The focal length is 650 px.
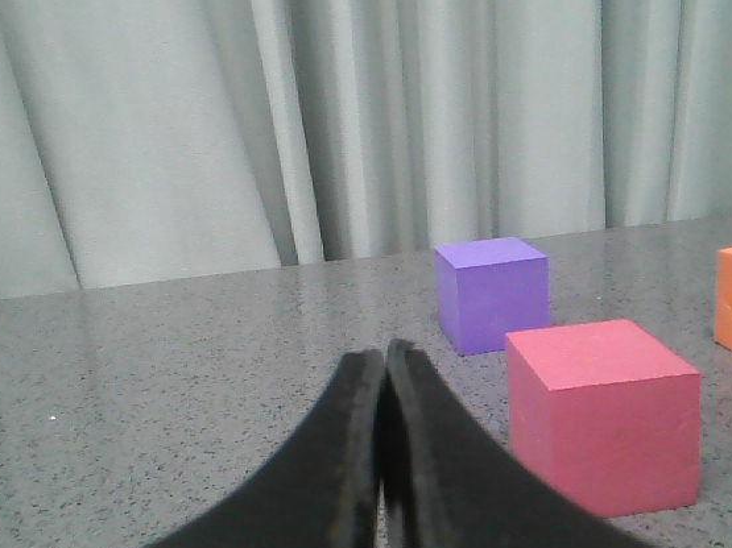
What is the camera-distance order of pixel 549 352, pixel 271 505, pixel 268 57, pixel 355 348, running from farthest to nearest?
pixel 268 57
pixel 355 348
pixel 549 352
pixel 271 505

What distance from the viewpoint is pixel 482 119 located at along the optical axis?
0.678 metres

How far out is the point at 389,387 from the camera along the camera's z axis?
0.365ft

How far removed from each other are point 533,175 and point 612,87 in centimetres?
12.6

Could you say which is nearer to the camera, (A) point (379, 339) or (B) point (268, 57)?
(A) point (379, 339)

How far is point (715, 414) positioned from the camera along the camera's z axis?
0.325 meters

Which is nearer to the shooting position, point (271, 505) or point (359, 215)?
point (271, 505)

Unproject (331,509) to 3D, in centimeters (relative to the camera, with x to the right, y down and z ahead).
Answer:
(-0.4, 2.4, 6.9)

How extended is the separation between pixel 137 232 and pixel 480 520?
64.2 cm

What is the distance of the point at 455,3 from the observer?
615 mm

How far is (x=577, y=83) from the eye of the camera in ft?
2.132

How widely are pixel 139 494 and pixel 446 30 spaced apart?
496mm

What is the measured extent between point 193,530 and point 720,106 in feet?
2.491

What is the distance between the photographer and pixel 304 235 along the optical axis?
0.672 meters

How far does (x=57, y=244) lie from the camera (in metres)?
0.649

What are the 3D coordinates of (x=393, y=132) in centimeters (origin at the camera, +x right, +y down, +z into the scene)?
(2.9, -14.9, 67.5)

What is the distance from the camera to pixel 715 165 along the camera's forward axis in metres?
0.703

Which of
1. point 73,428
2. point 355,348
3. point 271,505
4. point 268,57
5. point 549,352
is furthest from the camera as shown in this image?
point 268,57

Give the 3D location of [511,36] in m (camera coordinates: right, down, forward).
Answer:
(0.148, -0.242, 0.646)

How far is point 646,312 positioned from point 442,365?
16.3 cm

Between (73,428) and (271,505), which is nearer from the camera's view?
(271,505)

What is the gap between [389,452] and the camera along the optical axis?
0.105 m

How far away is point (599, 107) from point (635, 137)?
56mm
